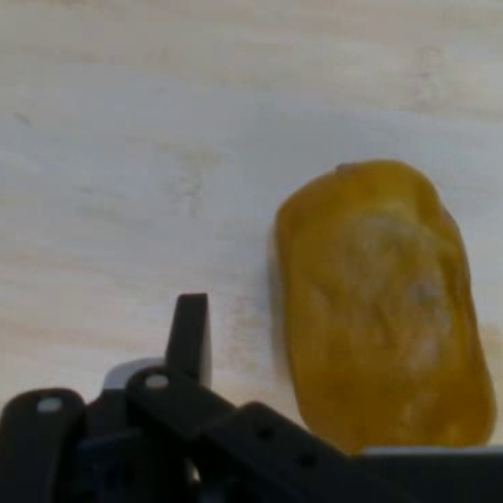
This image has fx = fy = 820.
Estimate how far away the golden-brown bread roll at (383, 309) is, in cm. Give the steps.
True span ≈ 5.1 cm
Opposite edges: (284, 329), (470, 293)
Span in the image = √((470 - 284)² + (329 - 293)²) = 189 px
Distance from the camera = focal length · true span / span in the image = 820 · 5.1 / 189 = 22.1 cm
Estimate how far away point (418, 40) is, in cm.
28.1
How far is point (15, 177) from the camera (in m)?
0.29
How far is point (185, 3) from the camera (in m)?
0.29
